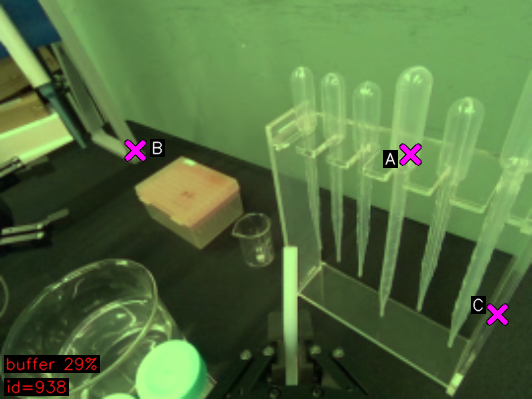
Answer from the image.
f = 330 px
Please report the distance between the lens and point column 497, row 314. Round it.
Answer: 19 cm
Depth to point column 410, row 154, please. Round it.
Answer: 16 cm
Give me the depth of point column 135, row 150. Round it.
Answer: 57 cm
